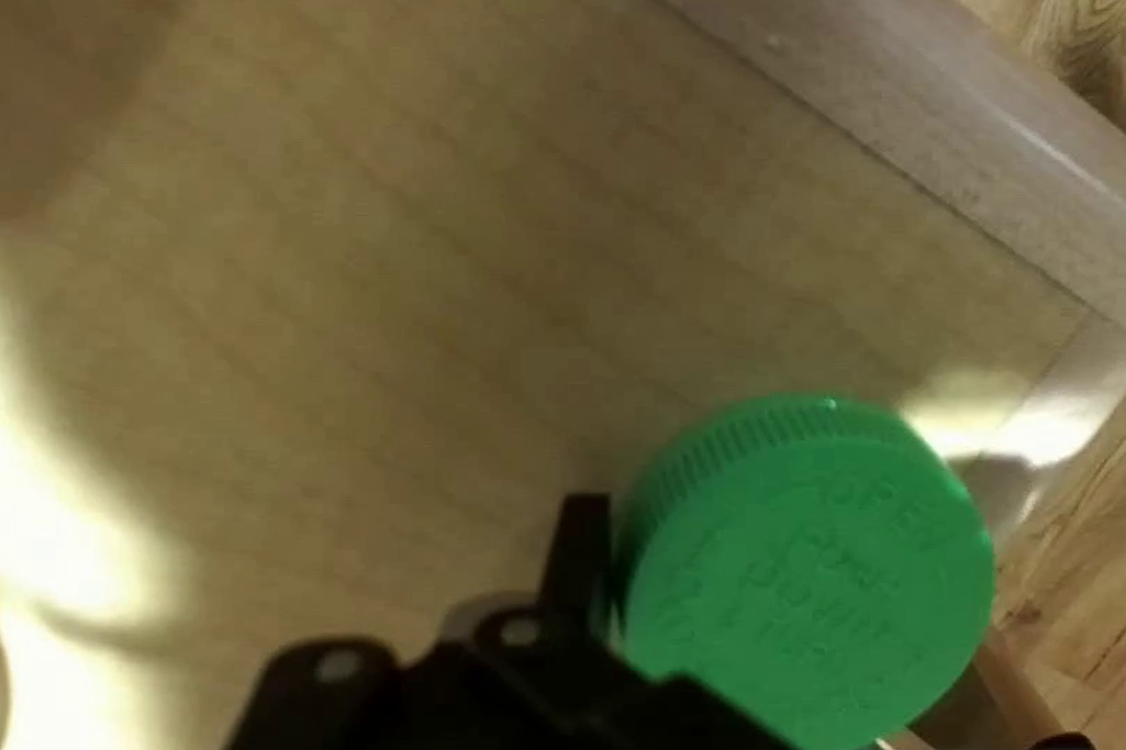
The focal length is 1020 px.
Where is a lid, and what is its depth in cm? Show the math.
Position in the image: (812, 580)
Edge pixels: (638, 477), (976, 648)
Span in pixels = sqrt((976 - 638)^2 + (648 - 477)^2) = 379 px
Actual span: about 5.7 cm
Depth = focal length * actual span / span in pixels = 1020 * 5.7 / 379 = 15.3 cm
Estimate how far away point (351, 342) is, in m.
0.15
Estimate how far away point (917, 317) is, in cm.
16.0
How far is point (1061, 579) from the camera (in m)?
1.21
